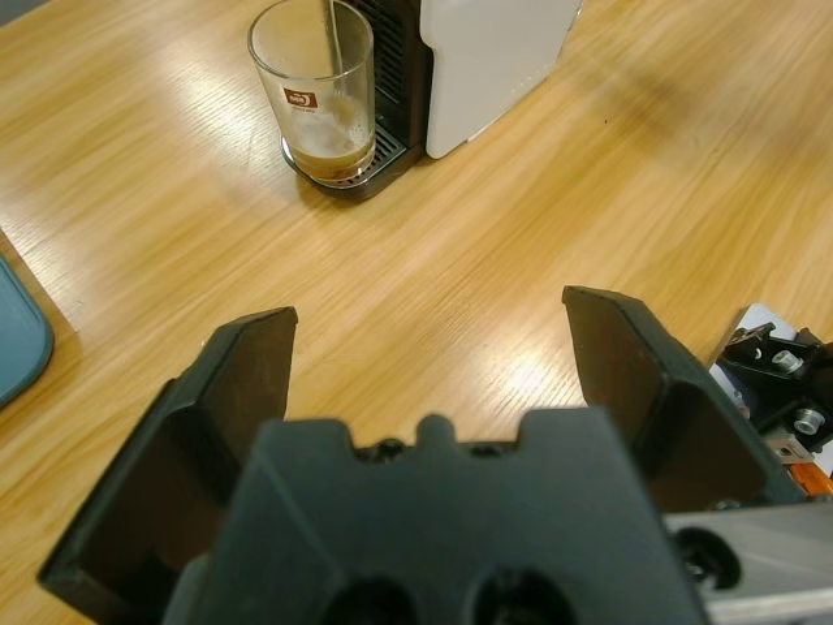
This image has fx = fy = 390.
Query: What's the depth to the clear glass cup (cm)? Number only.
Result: 27.5
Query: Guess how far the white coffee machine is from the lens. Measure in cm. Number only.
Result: 25.4
